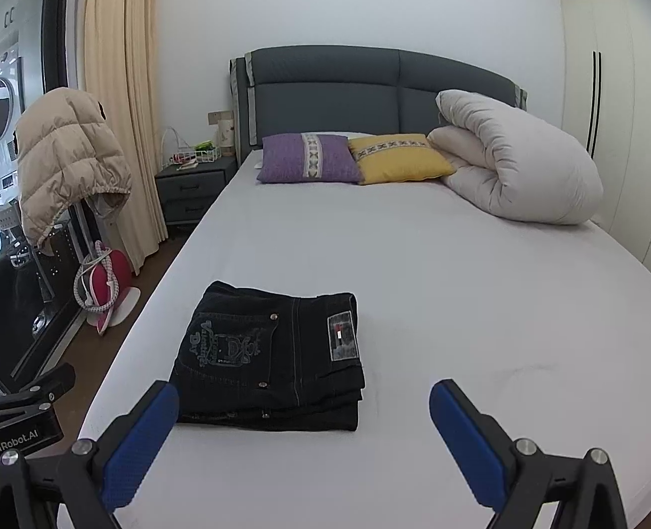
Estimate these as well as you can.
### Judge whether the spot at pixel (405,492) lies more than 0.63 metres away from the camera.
No

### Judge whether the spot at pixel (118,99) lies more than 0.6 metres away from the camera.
Yes

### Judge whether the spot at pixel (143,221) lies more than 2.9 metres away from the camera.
No

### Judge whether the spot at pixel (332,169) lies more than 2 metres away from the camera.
No

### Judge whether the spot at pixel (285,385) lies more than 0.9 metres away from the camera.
No

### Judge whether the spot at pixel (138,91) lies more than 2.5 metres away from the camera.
No

